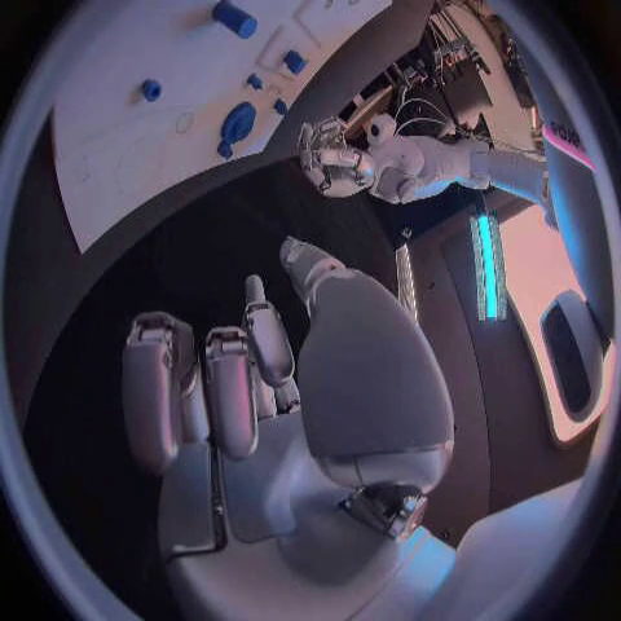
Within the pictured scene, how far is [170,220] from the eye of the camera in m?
0.248

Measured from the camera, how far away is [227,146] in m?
0.218
